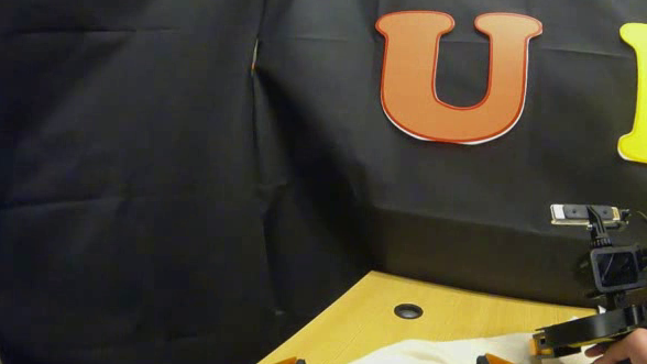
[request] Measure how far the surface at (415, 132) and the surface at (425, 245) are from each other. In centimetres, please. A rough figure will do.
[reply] Close to 25 centimetres.
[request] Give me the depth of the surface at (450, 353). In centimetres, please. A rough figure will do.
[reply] It's roughly 41 centimetres from the lens.
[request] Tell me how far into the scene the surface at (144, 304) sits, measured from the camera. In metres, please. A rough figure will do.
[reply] Its depth is about 0.60 metres.
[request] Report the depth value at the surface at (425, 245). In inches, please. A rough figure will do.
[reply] Somewhere near 25 inches.
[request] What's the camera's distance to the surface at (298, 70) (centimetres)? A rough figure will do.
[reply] Looks like 68 centimetres.
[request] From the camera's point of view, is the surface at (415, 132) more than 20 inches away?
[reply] yes
